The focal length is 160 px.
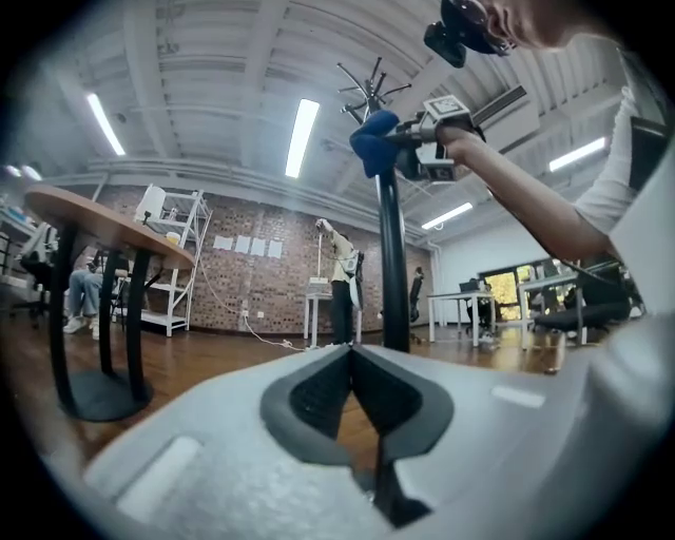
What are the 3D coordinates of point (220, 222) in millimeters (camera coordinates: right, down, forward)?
(-1962, -726, 2161)

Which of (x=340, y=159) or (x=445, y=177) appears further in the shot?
(x=340, y=159)

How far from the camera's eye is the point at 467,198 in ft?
9.21

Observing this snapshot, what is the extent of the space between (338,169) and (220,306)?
2872 mm

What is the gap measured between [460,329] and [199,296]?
439.2 centimetres

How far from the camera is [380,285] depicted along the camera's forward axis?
3.26 metres

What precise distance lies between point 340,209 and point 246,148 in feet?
6.29

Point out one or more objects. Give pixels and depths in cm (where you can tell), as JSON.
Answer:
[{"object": "person", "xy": [340, 277], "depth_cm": 187.3}, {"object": "pole", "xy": [392, 265]}]

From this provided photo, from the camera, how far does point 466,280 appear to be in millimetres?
3323

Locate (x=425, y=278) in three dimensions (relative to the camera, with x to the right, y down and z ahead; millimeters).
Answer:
(2214, 326, 3945)

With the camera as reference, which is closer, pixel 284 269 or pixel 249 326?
pixel 249 326

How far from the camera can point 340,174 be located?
2590mm

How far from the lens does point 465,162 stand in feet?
0.64

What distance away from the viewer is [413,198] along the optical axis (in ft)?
9.40

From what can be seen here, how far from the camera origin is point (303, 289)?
254.8cm

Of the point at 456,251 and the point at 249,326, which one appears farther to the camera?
the point at 456,251

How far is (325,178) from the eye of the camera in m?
2.72

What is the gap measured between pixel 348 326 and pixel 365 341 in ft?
2.45
